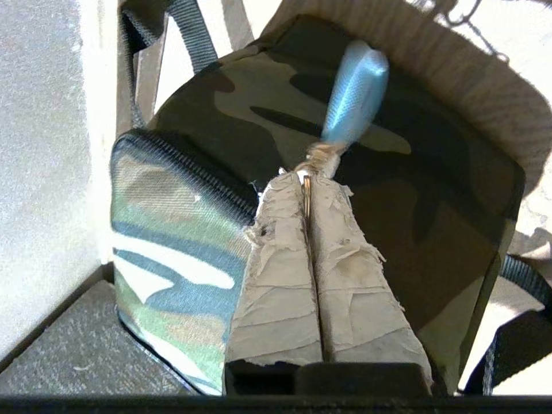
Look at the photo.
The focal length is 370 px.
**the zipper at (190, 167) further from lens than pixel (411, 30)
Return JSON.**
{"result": false}

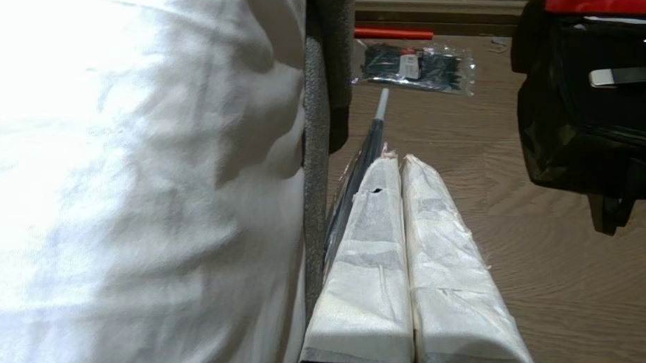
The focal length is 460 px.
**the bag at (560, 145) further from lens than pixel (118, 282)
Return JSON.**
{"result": true}

